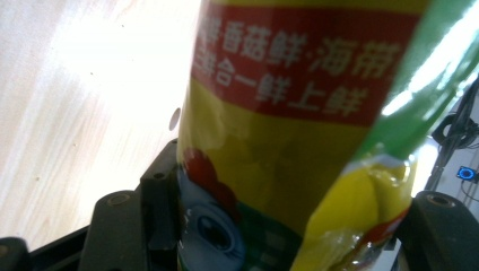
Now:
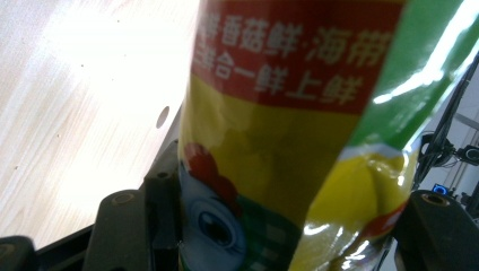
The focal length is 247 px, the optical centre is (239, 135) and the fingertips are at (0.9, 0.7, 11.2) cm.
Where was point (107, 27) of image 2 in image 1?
[112, 33]
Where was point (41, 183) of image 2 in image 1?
[63, 192]
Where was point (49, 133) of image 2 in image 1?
[65, 143]
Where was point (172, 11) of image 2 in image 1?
[174, 11]
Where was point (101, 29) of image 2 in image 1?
[106, 35]
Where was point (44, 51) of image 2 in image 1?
[54, 62]
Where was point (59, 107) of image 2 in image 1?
[73, 117]
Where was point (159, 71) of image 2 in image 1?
[166, 73]
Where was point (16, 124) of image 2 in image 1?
[33, 137]
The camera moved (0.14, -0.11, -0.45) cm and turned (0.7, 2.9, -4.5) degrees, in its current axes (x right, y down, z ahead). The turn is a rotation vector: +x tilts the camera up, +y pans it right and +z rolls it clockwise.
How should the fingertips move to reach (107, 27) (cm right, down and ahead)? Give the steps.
Match in image 1: (112, 33)
Lens distortion: small
Corrected for the turn = (112, 33) rotated by (-0.7, -2.9, 4.5) degrees = (105, 23)
Shift in y = 23 - 27 = -4 px, too small to triangulate
Depth by eye ≈ 19.8 cm
Right of the camera = (x - centre x) × depth / focal length = (107 - 239) × 19.8 / 247 = -10.6 cm
Down from the camera = (y - centre y) × depth / focal length = (27 - 135) × 19.8 / 247 = -8.7 cm
From the fingertips = (right, down, depth) - fingertips = (-10.6, -8.7, 19.8) - (0.9, 0.7, 11.2) = (-11.5, -9.4, 8.6) cm
Would closing now pinch that exact spot? no
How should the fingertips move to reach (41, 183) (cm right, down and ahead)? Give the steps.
Match in image 1: (63, 192)
Lens distortion: small
Corrected for the turn = (63, 192) rotated by (-0.7, -2.9, 4.5) degrees = (39, 182)
Shift in x = 39 - 41 = -2 px, too small to triangulate
Depth by eye ≈ 21.2 cm
Right of the camera ≈ -17.2 cm
Down from the camera ≈ 4.2 cm
From the fingertips = (right, down, depth) - fingertips = (-17.2, 4.2, 21.2) - (0.9, 0.7, 11.2) = (-18.1, 3.5, 10.0) cm
Would closing now pinch that exact spot? no
